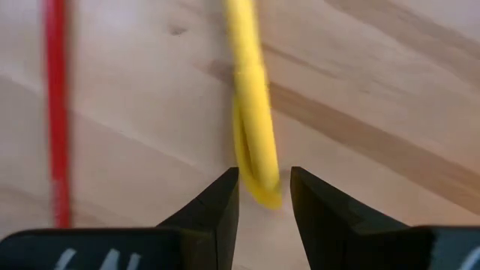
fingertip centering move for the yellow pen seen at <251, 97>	0.8 cm left / 3.6 cm up.
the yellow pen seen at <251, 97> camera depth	9.6 cm.
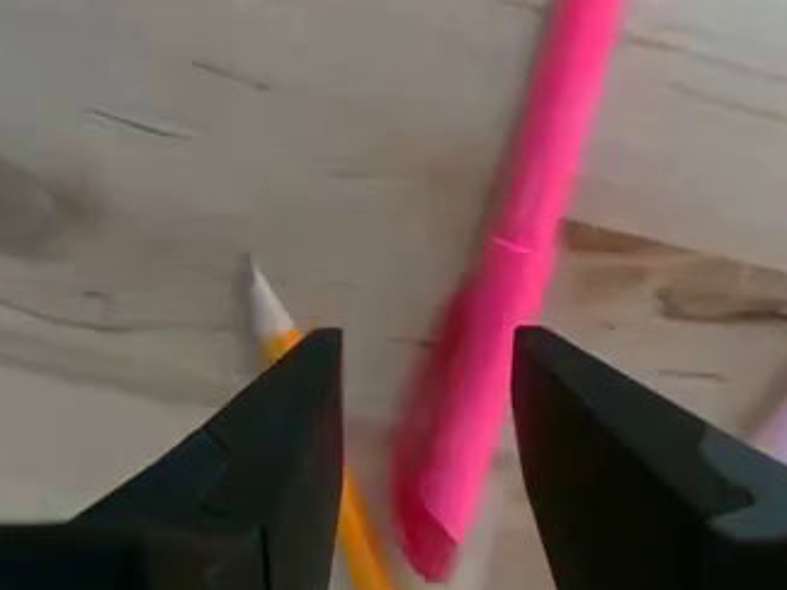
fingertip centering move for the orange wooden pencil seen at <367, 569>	0.9 cm left / 5.7 cm down.
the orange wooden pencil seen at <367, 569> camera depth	14.8 cm.
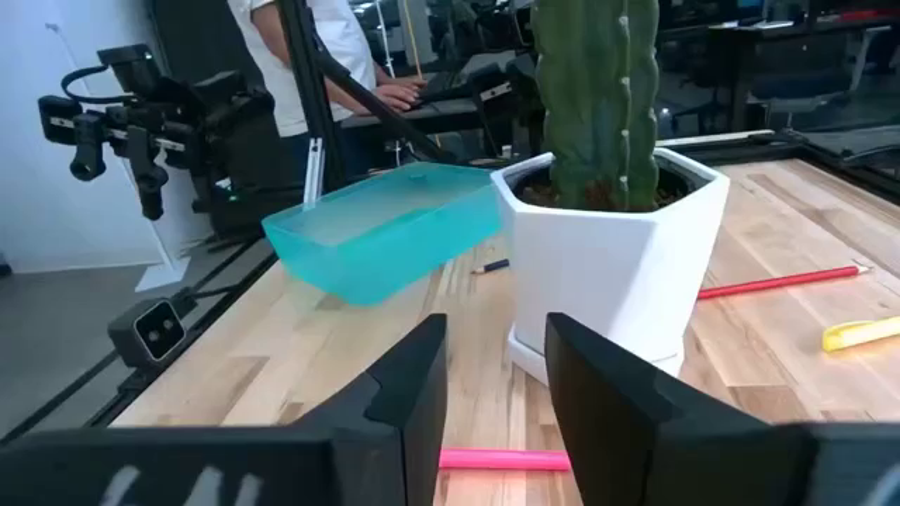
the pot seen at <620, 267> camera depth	24.4 cm.
